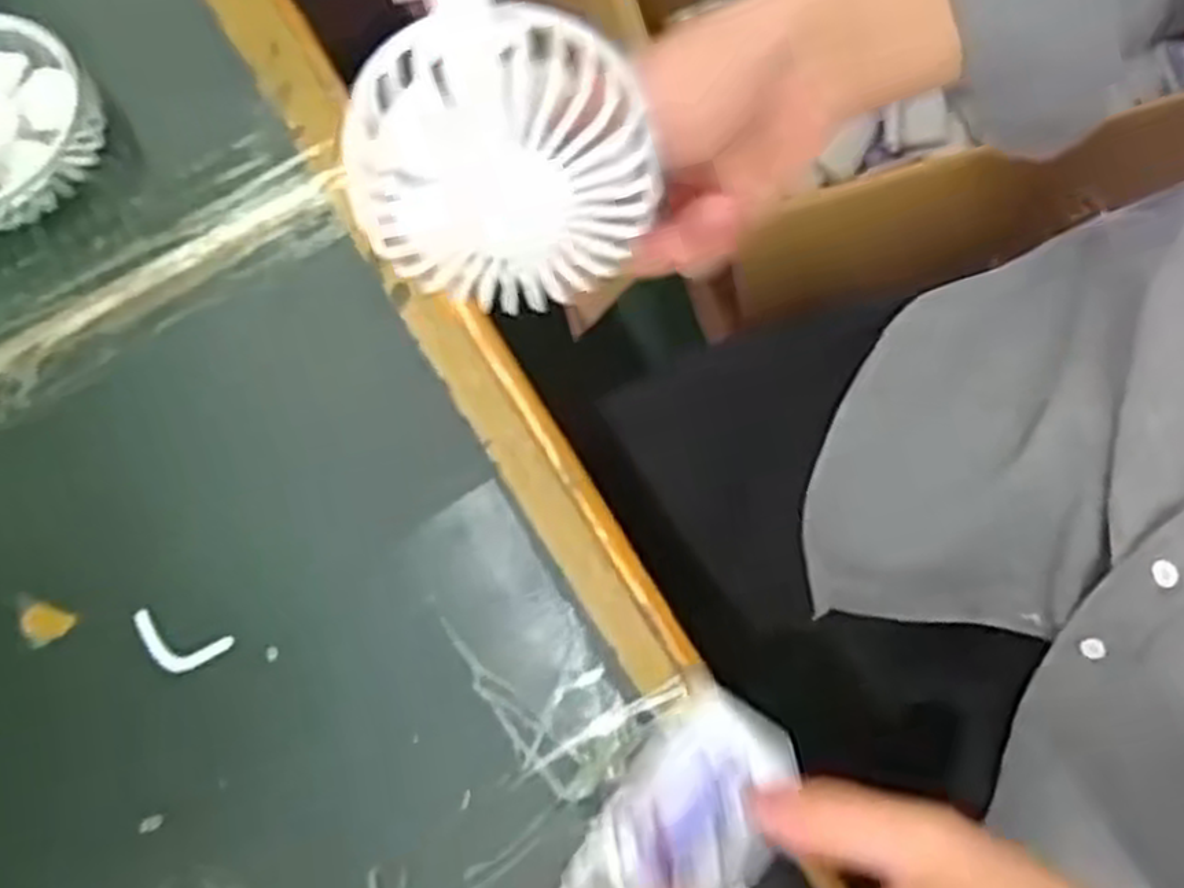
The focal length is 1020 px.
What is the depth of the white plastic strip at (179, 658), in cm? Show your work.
Opposite edges: (131, 616), (232, 648)
Actual size ≈ 3.9 cm
Apparent size = sqrt((232 - 131)^2 + (648 - 616)^2) = 106 px
Depth = focal length * actual size / apparent size = 1020 * 3.9 / 106 = 37.5 cm
